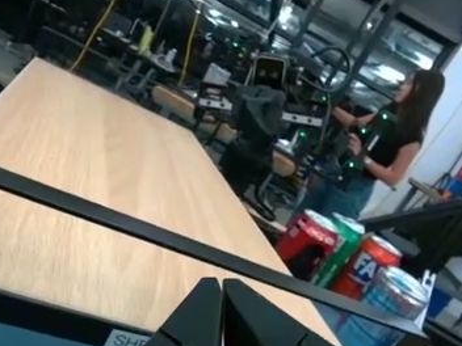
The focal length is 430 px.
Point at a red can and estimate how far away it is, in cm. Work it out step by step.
Location: (306, 244)
Opposite edges: (288, 227), (324, 259)
Span in the image = sqrt((324 - 288)^2 + (259 - 227)^2) = 48 px
Real span ≈ 6.7 cm
Distance from the camera = focal length * real span / span in the image = 430 * 6.7 / 48 = 60.0 cm
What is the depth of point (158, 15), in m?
3.739
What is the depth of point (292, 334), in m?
0.073
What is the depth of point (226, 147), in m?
0.608
